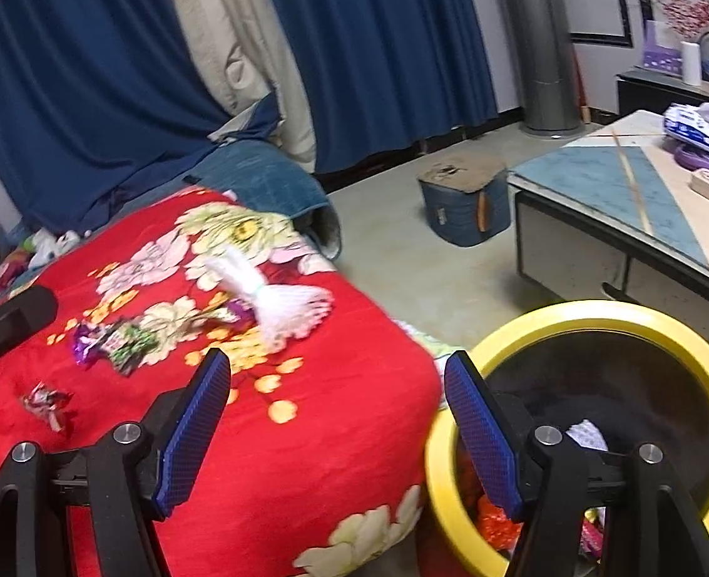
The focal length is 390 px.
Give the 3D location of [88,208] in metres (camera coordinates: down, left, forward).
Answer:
(-0.321, 1.124, 1.317)

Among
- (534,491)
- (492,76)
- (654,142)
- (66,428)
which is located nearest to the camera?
(534,491)

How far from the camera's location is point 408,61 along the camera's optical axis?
176.3 cm

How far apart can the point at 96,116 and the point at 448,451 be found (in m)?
1.86

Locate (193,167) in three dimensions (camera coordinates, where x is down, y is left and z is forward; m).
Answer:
(-0.486, 0.657, 1.412)

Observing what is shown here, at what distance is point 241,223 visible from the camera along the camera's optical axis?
46.3 cm

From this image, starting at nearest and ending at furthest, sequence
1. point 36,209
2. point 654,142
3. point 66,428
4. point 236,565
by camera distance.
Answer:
point 236,565 < point 66,428 < point 654,142 < point 36,209

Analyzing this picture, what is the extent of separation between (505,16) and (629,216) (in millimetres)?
2029

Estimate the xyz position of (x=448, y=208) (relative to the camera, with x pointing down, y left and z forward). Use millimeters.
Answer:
(-272, -325, 1277)

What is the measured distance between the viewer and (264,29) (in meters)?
1.39

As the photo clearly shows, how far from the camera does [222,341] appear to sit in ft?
1.07

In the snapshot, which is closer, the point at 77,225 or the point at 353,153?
the point at 77,225

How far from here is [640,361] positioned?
0.969 feet

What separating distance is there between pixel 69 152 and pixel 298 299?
1.69m

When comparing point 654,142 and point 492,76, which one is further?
point 492,76

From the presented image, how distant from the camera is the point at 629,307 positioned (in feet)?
0.98

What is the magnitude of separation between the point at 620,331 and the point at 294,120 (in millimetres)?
1815

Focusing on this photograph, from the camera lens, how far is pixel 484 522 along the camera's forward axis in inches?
12.81

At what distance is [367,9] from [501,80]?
3.216ft

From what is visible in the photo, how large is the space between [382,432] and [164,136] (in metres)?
1.78

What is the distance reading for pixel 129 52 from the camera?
4.221 ft

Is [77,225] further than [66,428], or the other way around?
[77,225]

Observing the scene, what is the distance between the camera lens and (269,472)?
0.707 ft
